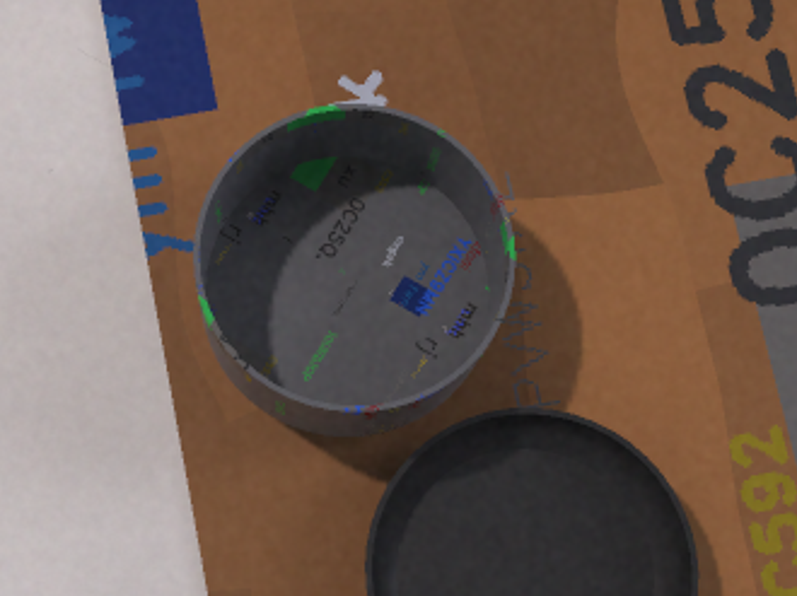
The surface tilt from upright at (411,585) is 90°.
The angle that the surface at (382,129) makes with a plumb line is 1°.
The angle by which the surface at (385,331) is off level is 0°.
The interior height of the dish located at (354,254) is 28 mm.
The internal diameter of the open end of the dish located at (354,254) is 69 mm.
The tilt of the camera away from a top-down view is 17°.
